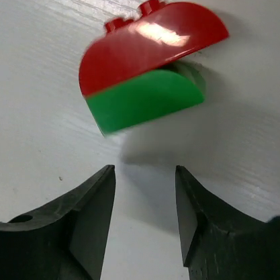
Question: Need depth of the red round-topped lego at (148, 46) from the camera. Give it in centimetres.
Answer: 10.8 centimetres

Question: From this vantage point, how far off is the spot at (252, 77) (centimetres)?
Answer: 12.3 centimetres

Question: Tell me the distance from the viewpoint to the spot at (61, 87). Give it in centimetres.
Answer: 14.9 centimetres

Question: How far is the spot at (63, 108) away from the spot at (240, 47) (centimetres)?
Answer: 10.0 centimetres

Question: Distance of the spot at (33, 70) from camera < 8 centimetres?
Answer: no

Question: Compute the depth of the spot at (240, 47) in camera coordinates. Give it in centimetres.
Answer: 11.9 centimetres

